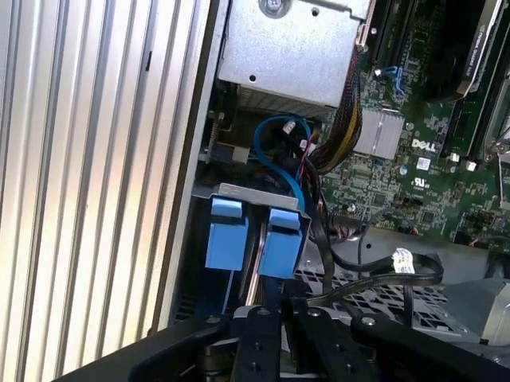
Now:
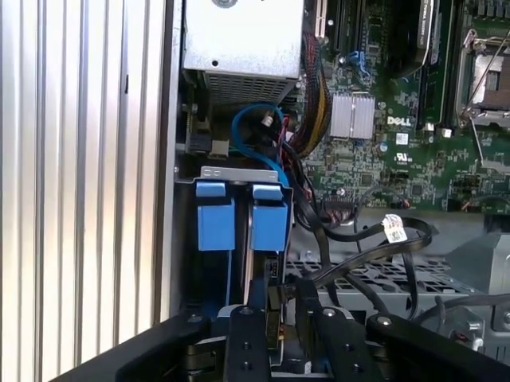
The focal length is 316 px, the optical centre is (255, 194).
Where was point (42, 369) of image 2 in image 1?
[29, 334]
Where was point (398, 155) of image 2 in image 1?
[416, 180]
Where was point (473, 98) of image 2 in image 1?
[506, 133]
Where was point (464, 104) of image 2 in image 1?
[495, 138]
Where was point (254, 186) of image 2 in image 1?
[272, 210]
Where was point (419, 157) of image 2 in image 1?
[437, 184]
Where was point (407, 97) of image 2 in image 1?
[437, 121]
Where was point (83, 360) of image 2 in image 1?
[70, 332]
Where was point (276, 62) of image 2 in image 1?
[318, 86]
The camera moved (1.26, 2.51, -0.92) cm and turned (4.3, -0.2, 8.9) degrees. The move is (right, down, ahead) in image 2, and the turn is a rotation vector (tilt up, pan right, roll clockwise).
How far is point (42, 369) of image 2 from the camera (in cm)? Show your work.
In image 1: (29, 334)
Lens distortion: small
Corrected for the turn = (29, 334) rotated by (-4.3, 0.2, -8.9) degrees = (48, 398)
Shift in y = 398 - 369 = 29 px
Pixels from centre = 398 - 194 = 204 px
Depth = (focal length * move down - pixels from centre * move ahead) / shift = (316 * 2.51 - 204 * (-0.92)) / 29 = (793.16 - (-187.68)) / 29 = 980.84 / 29 = 33.8 cm
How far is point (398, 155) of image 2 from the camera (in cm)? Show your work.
In image 1: (416, 180)
Lens distortion: small
Corrected for the turn = (416, 180) rotated by (-4.3, 0.2, -8.9) degrees = (415, 179)
Shift in y = 179 - 155 = 24 px
Pixels from centre = 179 - 194 = -15 px
Depth = (focal length * move down - pixels from centre * move ahead) / shift = (316 * 2.51 - (-15) * (-0.92)) / 24 = (793.16 - 13.8) / 24 = 779.36 / 24 = 32.5 cm
